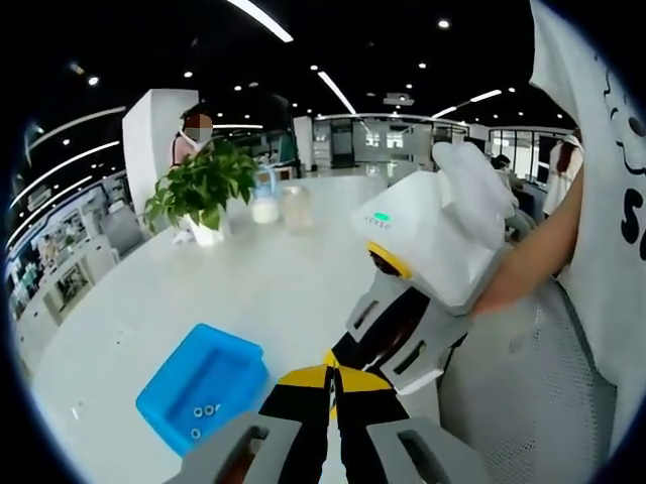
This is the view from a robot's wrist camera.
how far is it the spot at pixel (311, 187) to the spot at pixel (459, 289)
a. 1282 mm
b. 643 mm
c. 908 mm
a.
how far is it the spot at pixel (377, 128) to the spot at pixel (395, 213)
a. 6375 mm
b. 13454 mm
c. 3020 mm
a.
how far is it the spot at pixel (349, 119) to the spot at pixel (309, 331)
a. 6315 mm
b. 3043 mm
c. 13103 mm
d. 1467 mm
a.
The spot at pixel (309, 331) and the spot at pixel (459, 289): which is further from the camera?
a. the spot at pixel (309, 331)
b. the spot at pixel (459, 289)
a.
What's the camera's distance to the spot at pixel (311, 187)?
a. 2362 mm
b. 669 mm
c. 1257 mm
c.
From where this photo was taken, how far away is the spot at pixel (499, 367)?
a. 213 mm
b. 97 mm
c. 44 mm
a.
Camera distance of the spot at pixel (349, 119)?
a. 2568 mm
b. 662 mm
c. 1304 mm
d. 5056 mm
d.
